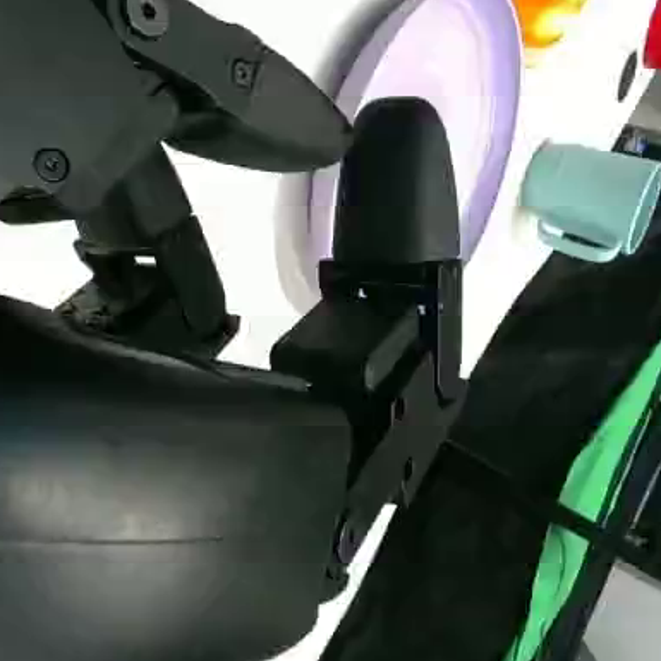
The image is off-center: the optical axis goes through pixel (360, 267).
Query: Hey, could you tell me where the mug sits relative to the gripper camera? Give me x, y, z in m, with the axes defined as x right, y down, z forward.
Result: [0.185, -0.056, 0.539]
